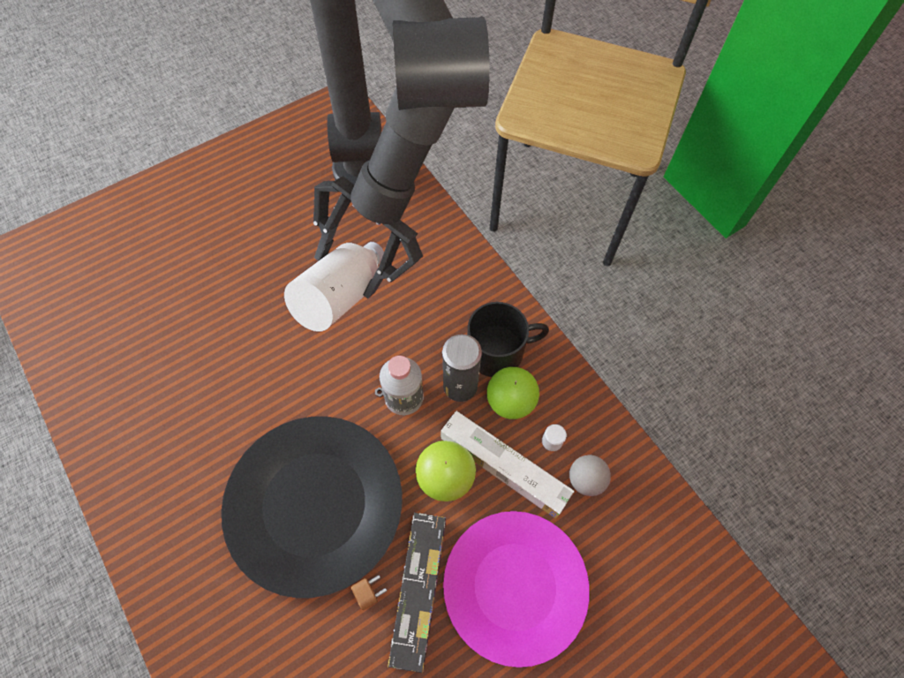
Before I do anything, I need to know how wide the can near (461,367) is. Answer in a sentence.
The true width of the can near (461,367) is 0.05 m.
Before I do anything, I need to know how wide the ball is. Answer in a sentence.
The true width of the ball is 0.06 m.
